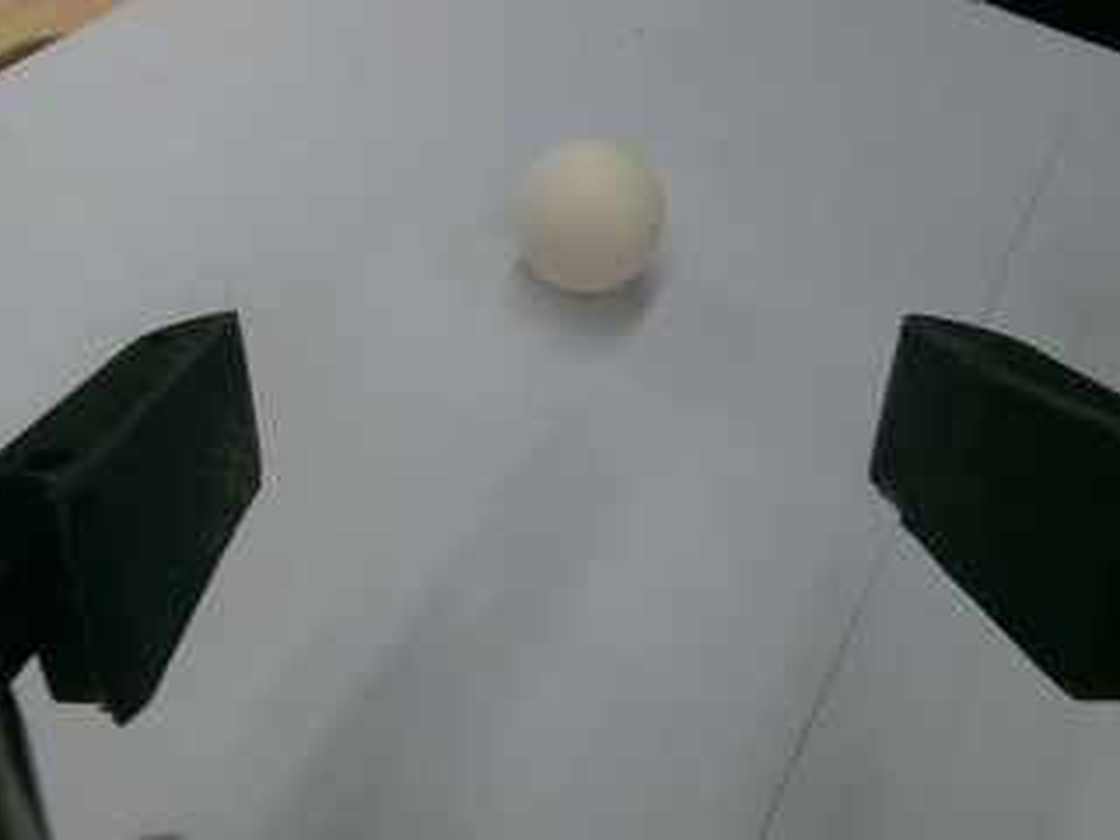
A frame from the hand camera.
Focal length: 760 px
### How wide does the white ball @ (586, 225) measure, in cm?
3.8 cm

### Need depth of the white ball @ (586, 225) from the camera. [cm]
18.6 cm

